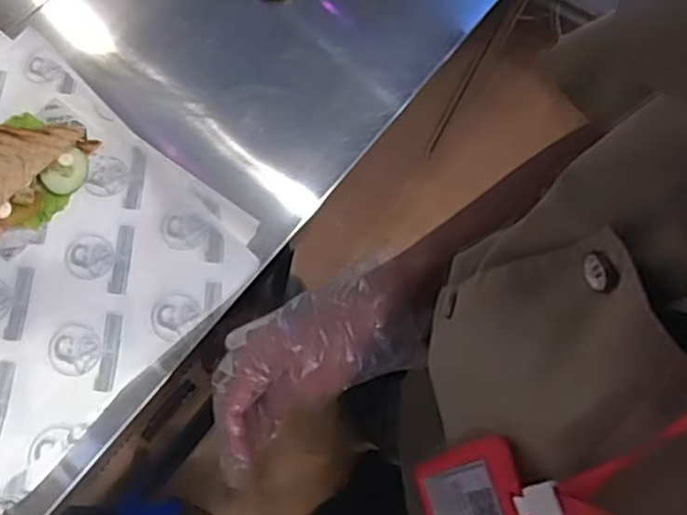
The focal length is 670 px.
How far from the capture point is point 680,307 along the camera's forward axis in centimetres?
29.8

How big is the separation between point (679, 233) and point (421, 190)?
1373mm

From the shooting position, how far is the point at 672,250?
294mm

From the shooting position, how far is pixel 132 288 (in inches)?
21.99

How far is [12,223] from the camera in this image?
0.55 meters

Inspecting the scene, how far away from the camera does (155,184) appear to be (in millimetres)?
591

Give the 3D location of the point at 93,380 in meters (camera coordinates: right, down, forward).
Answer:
(-0.205, 0.100, 0.526)

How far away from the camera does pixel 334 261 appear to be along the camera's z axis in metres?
1.56

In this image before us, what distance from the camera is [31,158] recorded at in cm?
54.1

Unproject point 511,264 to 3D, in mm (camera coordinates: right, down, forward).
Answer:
(79, 1, 365)

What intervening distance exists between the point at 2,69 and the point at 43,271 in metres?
0.23

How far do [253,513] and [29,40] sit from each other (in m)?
0.97

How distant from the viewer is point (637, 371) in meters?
0.31

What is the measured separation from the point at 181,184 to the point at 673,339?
0.42 meters

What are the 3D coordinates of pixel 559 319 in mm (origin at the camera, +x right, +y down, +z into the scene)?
(92, 25, 338)

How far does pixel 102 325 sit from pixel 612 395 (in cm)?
38.4

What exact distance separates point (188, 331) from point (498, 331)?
0.28m

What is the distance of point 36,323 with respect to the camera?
1.741ft
